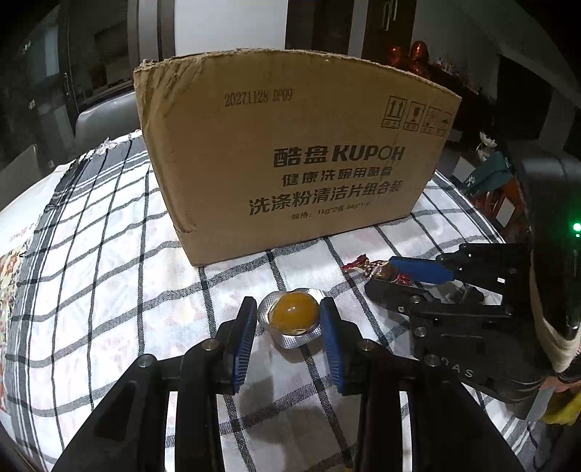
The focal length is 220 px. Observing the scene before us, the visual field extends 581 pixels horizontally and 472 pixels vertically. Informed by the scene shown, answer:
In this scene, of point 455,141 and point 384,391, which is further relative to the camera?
point 455,141

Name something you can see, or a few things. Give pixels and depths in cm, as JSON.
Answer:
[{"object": "black-and-white checked cloth", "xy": [109, 254], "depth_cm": 17.5}, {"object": "tall cardboard box", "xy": [291, 153], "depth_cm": 11.9}]

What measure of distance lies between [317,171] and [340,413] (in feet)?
0.514

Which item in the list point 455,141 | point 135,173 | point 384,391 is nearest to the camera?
point 384,391

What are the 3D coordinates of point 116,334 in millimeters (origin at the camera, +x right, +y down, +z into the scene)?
(-135, 69, 128)

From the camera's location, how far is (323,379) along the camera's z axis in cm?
12.6

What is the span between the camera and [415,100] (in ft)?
0.353

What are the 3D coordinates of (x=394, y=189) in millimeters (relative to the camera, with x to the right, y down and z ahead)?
(95, -51, 179)

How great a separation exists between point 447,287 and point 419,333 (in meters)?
0.117

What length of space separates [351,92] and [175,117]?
0.091 meters

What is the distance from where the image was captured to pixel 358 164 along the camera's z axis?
0.142m

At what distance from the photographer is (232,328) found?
94mm

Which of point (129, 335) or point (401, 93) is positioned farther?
point (129, 335)

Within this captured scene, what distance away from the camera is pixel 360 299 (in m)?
0.165

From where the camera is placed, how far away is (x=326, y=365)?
132 mm

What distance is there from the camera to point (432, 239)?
0.213 metres

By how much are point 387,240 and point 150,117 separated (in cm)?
21.6

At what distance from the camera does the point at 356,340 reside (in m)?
0.083
